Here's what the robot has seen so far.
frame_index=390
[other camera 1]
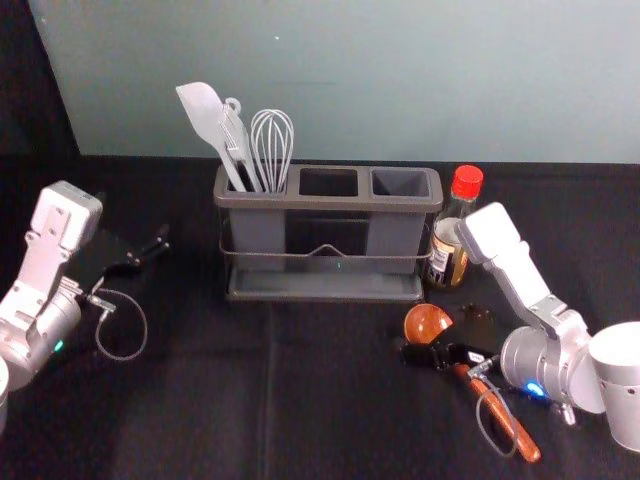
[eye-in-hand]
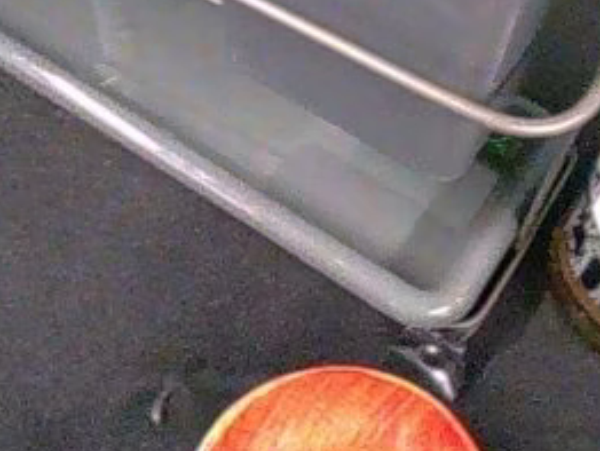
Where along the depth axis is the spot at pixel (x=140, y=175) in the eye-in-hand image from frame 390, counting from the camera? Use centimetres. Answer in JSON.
{"estimate_cm": 22}
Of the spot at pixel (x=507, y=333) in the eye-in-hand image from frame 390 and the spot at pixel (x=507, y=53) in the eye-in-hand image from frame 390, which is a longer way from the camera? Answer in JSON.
{"estimate": "spot at pixel (x=507, y=333) in the eye-in-hand image from frame 390"}
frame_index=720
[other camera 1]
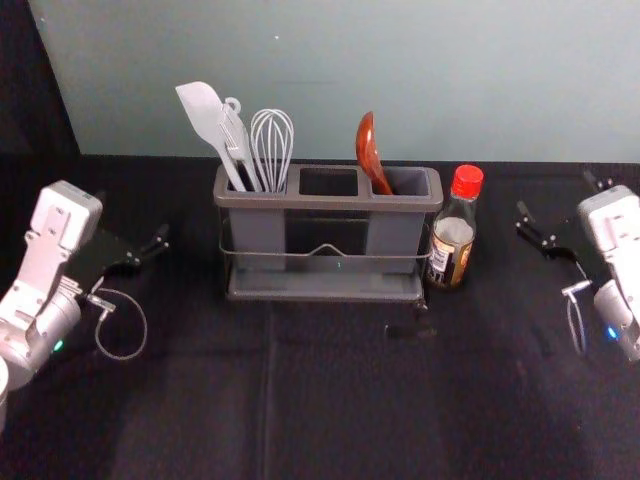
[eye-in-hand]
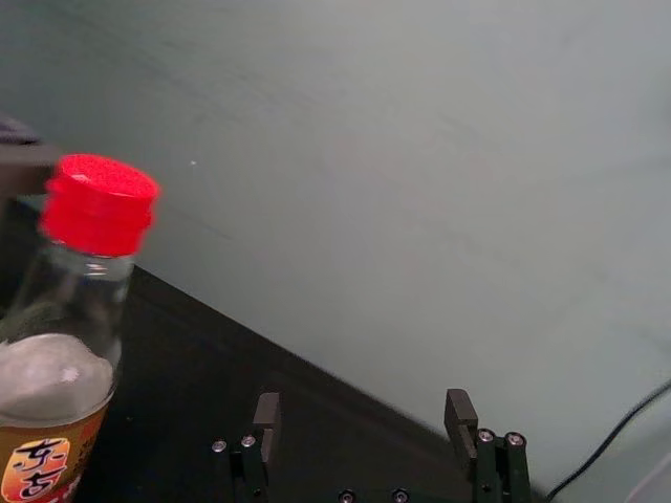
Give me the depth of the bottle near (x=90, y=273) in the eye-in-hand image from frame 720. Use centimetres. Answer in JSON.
{"estimate_cm": 13}
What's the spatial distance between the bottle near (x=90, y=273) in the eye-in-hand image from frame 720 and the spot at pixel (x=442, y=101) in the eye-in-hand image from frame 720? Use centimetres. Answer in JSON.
{"estimate_cm": 57}
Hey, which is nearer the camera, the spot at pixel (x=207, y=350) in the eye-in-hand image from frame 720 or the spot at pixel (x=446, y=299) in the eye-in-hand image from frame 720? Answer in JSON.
{"estimate": "spot at pixel (x=207, y=350) in the eye-in-hand image from frame 720"}
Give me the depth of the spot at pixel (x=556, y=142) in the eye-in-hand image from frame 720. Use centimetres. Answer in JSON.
{"estimate_cm": 59}
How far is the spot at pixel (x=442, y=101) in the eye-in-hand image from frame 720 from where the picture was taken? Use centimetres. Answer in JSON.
{"estimate_cm": 60}
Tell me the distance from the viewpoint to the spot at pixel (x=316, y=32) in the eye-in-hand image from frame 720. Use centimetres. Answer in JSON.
{"estimate_cm": 61}
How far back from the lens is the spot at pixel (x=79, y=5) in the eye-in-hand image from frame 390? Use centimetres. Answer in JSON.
{"estimate_cm": 24}
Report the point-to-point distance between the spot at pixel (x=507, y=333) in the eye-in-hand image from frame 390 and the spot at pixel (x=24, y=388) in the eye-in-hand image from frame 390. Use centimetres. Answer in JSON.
{"estimate_cm": 11}
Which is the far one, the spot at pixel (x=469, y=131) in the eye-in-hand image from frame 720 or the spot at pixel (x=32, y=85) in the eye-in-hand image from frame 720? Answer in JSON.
{"estimate": "spot at pixel (x=32, y=85) in the eye-in-hand image from frame 720"}
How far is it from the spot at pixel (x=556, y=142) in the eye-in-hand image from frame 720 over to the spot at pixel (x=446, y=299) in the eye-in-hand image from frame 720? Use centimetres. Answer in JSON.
{"estimate_cm": 29}
